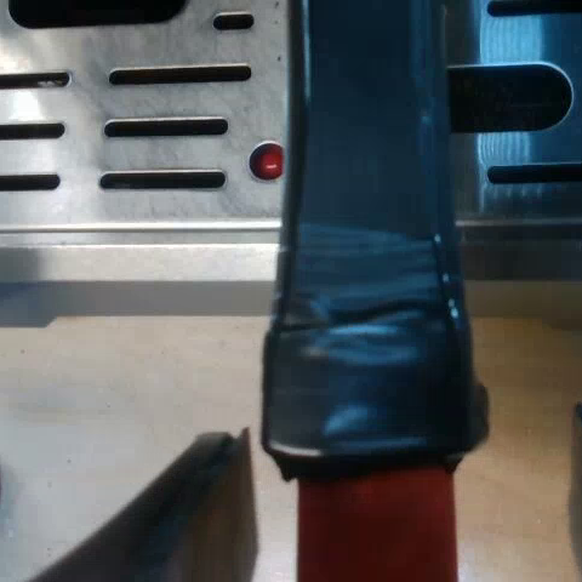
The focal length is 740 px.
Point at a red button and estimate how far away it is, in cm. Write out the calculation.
Location: (266, 159)
Opposite edges: (266, 143), (266, 180)
Span in the image = 180 − 143 = 37 px
Physical span ≈ 1.0 cm
Depth = focal length × physical span ÷ span in the image = 740 × 1.0 ÷ 37 = 20.0 cm
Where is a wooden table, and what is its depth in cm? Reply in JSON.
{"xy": [108, 376], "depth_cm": 26.2}
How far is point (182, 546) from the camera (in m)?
0.088
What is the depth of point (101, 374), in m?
0.263
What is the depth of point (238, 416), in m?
0.255
